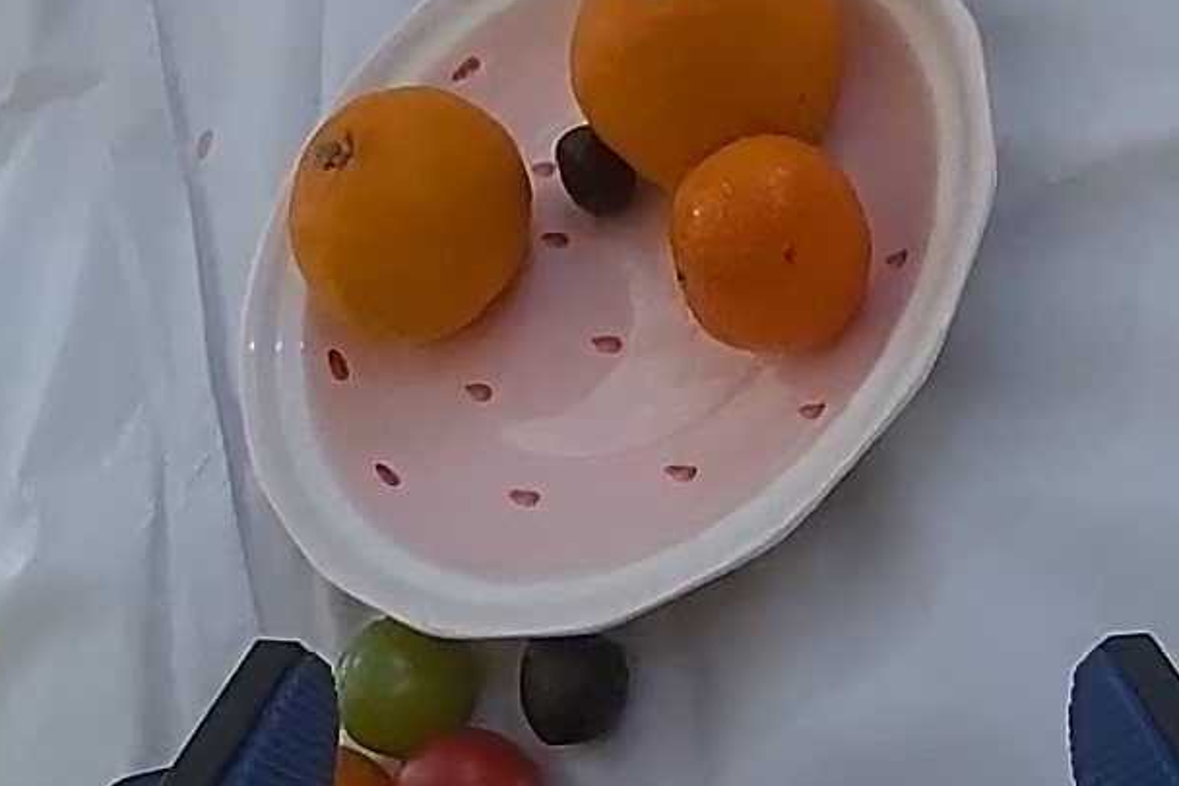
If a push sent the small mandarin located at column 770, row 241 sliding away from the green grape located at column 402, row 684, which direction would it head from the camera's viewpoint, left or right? Right
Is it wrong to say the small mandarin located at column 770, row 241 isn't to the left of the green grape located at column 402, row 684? No
